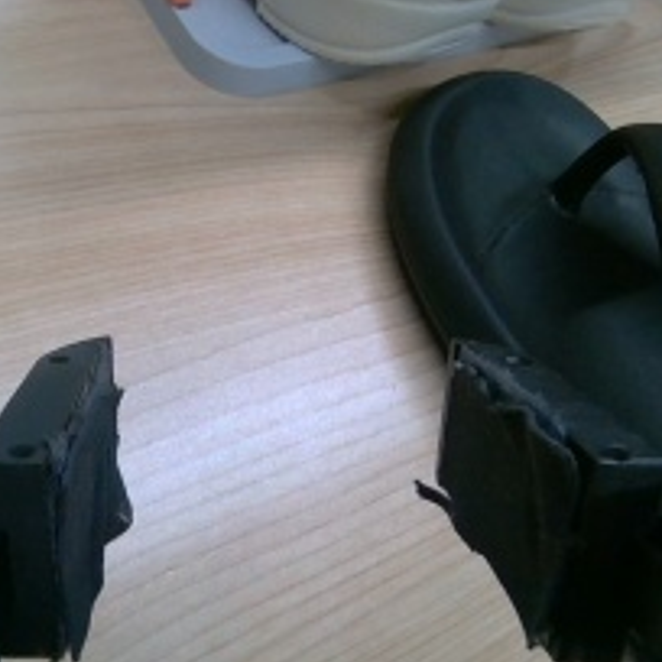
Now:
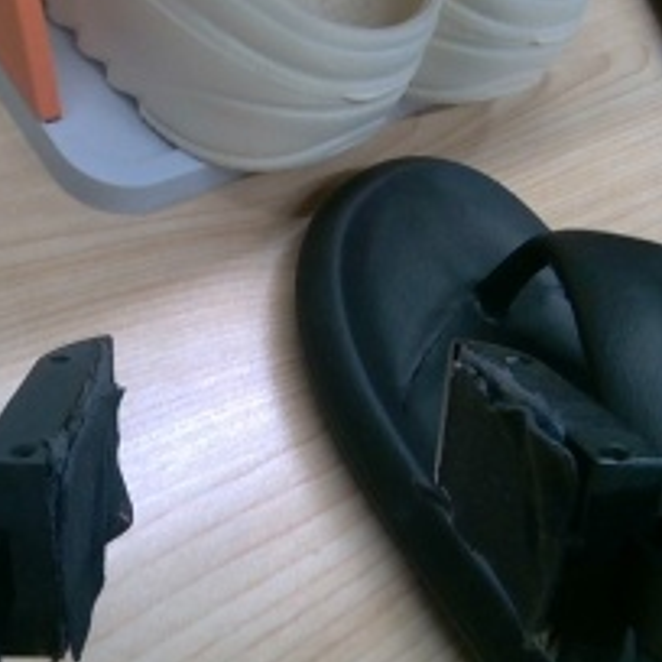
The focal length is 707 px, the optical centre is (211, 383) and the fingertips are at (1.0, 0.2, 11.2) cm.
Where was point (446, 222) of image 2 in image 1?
[525, 127]
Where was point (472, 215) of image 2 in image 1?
[549, 123]
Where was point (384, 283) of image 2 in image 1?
[467, 168]
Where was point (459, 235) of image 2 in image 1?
[536, 139]
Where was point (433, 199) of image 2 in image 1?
[514, 106]
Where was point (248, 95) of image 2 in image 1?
out of view
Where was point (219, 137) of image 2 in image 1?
[327, 29]
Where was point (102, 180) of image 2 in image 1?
[222, 58]
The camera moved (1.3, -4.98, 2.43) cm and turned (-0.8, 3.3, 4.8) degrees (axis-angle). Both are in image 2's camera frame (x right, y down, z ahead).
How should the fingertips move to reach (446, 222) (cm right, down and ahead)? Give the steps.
Same point in image 1: (525, 127)
Lens distortion: small
With the camera's turn undone = (525, 127) rotated by (0.8, -3.3, -4.8) degrees = (457, 98)
Shift in y = 98 - 222 = -124 px
Pixels from centre = 98 - 383 = -285 px
Depth = (focal length × move down - pixels from centre × move ahead) / shift = (707 × (-4.98) - (-285) × 2.43) / (-124) = (-3520.86 - (-692.55)) / (-124) = -2828.31 / (-124) = 22.8 cm
Right of the camera = (x - centre x) × depth / focal length = (446 - 211) × 22.8 / 707 = 7.6 cm
Down from the camera = (y - centre y) × depth / focal length = (222 - 383) × 22.8 / 707 = -5.2 cm
From the fingertips = (right, down, depth) - fingertips = (7.6, -5.2, 22.8) - (1.0, 0.2, 11.2) = (6.6, -5.4, 11.6) cm
Between the fingers? no
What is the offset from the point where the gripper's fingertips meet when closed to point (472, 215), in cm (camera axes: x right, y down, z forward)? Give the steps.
Same point in image 1: (549, 123)
Lens distortion: small
With the camera's turn undone = (549, 123) rotated by (0.8, -3.3, -4.8) degrees = (479, 93)
Shift in y = 93 - 215 = -122 px
Pixels from centre = 93 - 383 = -290 px
Depth = (focal length × move down - pixels from centre × move ahead) / shift = (707 × (-4.98) - (-290) × 2.43) / (-122) = (-3520.86 - (-704.7)) / (-122) = -2816.16 / (-122) = 23.1 cm
Right of the camera = (x - centre x) × depth / focal length = (472 - 211) × 23.1 / 707 = 8.5 cm
Down from the camera = (y - centre y) × depth / focal length = (215 - 383) × 23.1 / 707 = -5.5 cm
From the fingertips = (right, down, depth) - fingertips = (8.5, -5.5, 23.1) - (1.0, 0.2, 11.2) = (7.5, -5.7, 11.9) cm
Between the fingers? no
